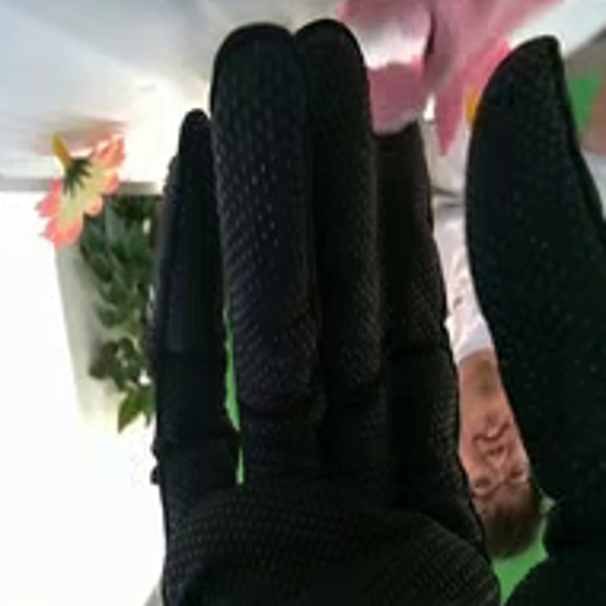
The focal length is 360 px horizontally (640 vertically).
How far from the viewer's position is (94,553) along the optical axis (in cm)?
252.3

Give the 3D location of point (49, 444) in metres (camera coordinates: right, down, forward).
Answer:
(-1.696, 0.536, 2.437)

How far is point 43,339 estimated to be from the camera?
237.3 cm

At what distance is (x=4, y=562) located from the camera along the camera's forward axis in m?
2.566

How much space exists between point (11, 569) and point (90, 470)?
2.432ft

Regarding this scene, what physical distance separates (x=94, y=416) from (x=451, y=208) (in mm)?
2462

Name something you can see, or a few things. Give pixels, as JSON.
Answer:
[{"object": "pink flower", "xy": [464, 17]}, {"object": "pink-yellow flower", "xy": [84, 189]}]

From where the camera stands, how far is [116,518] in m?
2.528

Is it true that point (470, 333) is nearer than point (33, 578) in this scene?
Yes

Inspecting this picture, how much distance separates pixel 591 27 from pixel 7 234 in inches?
116.07

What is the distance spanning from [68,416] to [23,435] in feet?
1.033

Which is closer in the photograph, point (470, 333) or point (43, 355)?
point (470, 333)

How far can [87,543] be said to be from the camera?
251.5 centimetres

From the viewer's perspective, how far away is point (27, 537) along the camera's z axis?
2525 mm

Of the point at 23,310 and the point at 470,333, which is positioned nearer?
the point at 470,333

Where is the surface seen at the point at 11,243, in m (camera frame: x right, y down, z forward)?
(-1.857, -0.211, 2.328)

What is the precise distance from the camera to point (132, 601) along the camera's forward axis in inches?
101.56

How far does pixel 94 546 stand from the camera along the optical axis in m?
2.519
